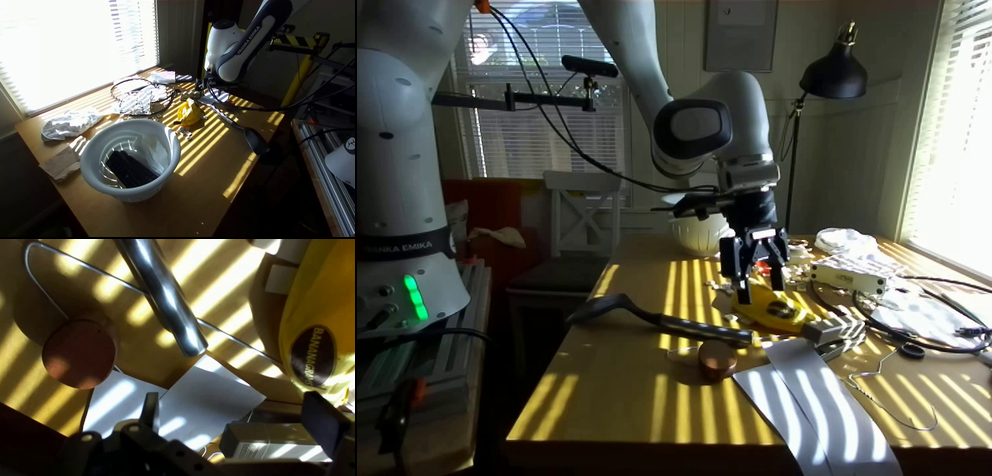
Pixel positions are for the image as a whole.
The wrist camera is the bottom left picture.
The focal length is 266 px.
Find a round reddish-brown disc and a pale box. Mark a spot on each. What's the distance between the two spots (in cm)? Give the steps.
Round reddish-brown disc: pixel (79, 353), depth ~ 20.4 cm
Pale box: pixel (280, 435), depth ~ 23.0 cm
Offset across the image ~ 17.7 cm
Depth offset = 23.0 - 20.4 = 2.6 cm
Total distance = sqrt(offset across the image**2 + depth offset**2) = sqrt(17.7**2 + 2.6**2) = 17.9 cm
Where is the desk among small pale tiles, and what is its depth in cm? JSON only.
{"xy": [271, 303], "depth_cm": 20.3}
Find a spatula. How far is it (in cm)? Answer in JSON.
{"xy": [171, 301], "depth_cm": 18.8}
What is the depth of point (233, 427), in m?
0.229
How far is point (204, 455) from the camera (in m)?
0.314
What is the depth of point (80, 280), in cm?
19.6
